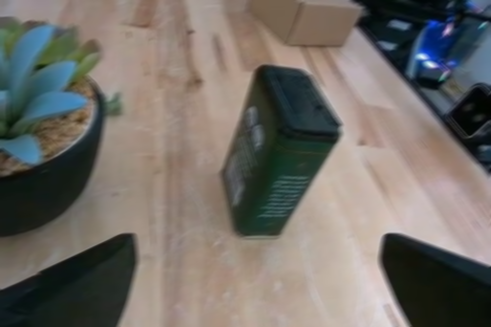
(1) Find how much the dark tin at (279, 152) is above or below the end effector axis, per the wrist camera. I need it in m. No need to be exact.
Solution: Up: 0.02 m
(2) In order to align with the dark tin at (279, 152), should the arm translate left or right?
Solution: Right
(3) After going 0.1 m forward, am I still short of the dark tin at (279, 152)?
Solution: No
